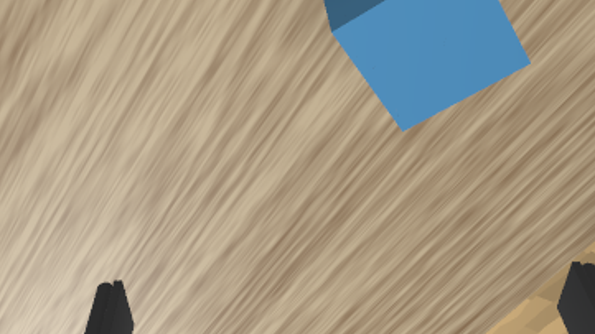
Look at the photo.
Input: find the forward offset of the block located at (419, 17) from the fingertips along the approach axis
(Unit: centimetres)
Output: approximately 12.7 cm
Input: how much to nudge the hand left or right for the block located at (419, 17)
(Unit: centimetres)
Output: 4.0 cm right
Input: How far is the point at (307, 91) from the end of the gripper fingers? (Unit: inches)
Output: approximately 7.9 in
